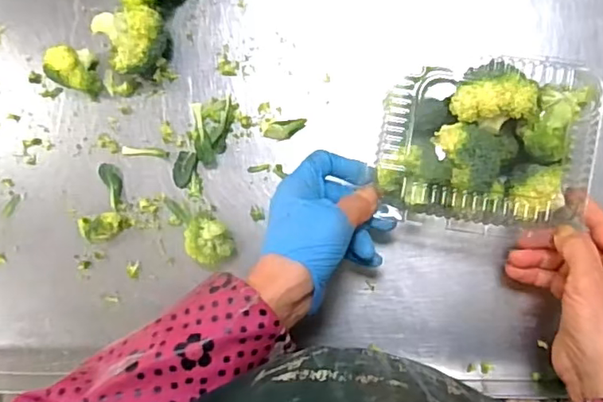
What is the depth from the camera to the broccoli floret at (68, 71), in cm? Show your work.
Edges: (42, 60), (102, 82)
Physical span across the view ~ 5.8 cm
Apparent span = sqrt((102 - 42)**2 + (82 - 60)**2) = 64 px
Focal length ~ 560 px
Distance from the camera = focal length * physical span / apparent span = 560 * 5.8 / 64 = 50.8 cm
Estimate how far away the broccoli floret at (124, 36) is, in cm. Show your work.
Edges: (91, 31), (166, 31)
Physical span across the view ~ 6.6 cm
Apparent span = 166 - 91 = 75 px
Distance from the camera = focal length * physical span / apparent span = 560 * 6.6 / 75 = 49.3 cm
